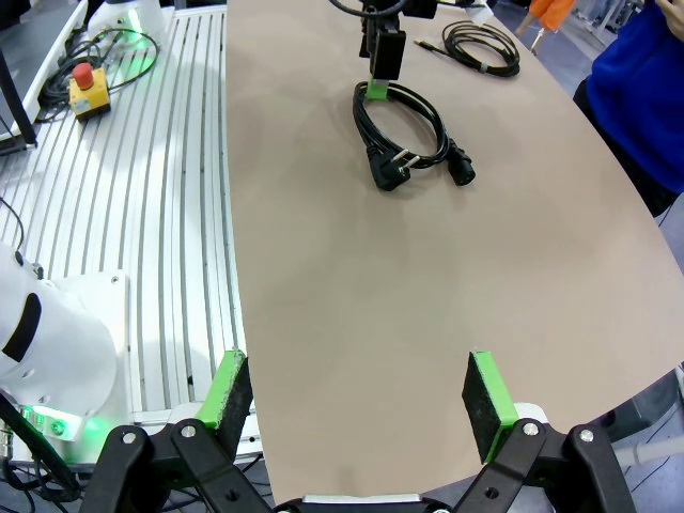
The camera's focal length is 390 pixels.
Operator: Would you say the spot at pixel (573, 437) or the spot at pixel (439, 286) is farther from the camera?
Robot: the spot at pixel (439, 286)
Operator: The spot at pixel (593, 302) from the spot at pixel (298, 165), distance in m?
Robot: 0.356 m
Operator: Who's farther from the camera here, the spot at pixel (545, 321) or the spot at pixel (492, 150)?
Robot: the spot at pixel (492, 150)
